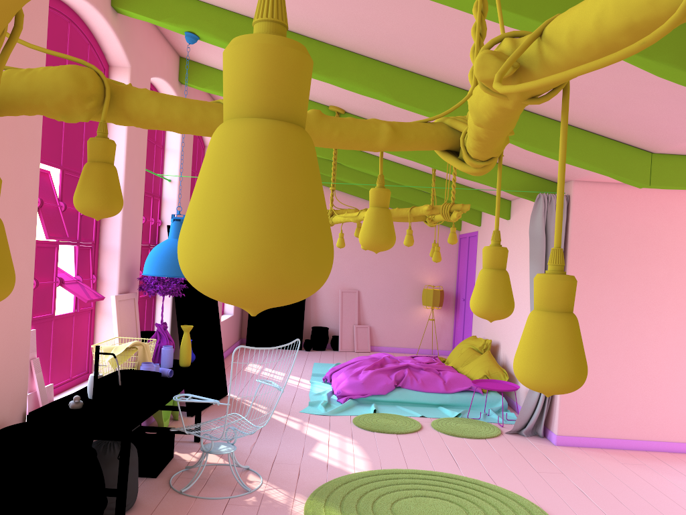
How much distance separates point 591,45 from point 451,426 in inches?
264

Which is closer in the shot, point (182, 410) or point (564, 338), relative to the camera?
point (564, 338)

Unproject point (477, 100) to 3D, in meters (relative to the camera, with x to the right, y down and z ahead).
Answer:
(0.22, -0.27, 0.98)

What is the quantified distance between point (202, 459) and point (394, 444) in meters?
2.22

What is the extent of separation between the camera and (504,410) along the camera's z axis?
799cm

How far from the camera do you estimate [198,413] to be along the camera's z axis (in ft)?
19.4

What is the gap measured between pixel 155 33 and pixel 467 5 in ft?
13.4

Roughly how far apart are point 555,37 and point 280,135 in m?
0.52

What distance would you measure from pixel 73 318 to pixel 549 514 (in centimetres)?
417

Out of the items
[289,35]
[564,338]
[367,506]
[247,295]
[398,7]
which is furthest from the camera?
[289,35]

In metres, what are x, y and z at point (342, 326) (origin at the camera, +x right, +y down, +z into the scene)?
(-0.01, 1.28, 12.34)

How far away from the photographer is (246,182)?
1.15 feet

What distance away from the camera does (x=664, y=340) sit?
21.5ft

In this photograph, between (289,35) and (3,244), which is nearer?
(3,244)

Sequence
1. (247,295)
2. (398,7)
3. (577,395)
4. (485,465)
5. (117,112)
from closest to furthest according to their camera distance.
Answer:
(247,295)
(117,112)
(398,7)
(485,465)
(577,395)

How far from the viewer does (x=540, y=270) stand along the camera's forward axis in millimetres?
6639

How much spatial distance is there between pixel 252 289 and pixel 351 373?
829 cm

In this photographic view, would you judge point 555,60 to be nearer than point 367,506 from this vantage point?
Yes

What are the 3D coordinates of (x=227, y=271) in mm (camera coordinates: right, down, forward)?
(-67, 4, 345)

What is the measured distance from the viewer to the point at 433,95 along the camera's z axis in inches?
190

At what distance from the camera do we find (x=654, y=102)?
3908mm

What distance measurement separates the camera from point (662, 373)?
259 inches

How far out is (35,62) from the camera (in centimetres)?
370
